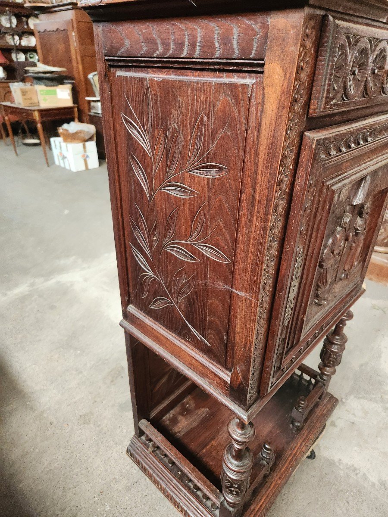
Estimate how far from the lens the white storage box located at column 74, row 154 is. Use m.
3.77 m or so.
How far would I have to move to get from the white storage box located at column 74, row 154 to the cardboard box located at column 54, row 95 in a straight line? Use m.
My estimate is 0.60 m.
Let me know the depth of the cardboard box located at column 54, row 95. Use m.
Close to 3.86 m.
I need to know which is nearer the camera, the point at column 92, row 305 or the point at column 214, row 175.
Pretty sure it's the point at column 214, row 175.
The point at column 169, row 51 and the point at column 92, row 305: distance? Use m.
They're about 1.47 m apart.
